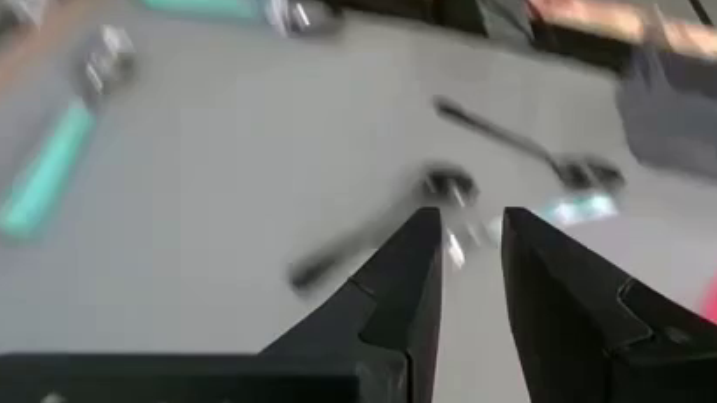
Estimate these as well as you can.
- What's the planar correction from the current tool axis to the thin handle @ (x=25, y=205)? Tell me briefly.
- It's 0.250 m to the left and 0.100 m down.
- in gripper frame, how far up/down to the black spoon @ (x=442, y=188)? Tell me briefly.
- It's 0.132 m down.
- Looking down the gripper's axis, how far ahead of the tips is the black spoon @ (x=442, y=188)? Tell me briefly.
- About 0.294 m along the axis.
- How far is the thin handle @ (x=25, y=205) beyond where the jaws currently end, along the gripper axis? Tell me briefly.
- 0.202 m or so.
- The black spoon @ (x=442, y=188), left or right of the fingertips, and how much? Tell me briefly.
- Around 0.001 m to the left.
